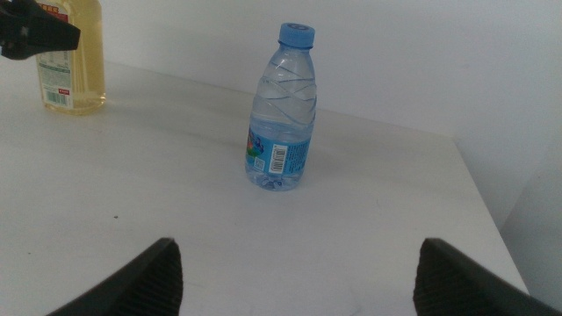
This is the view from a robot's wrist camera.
(1) Moving from the blue cap at pixel (295, 33) to the yellow juice bottle at pixel (71, 69), does the horizontal pixel coordinate increase? Answer in JSON.
Solution: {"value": "no"}
(2) To push the yellow juice bottle at pixel (71, 69) away from the blue cap at pixel (295, 33), should I put my hand on the left or right side of the yellow juice bottle at pixel (71, 69), as seen from the camera? Answer in JSON.
Solution: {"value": "right"}
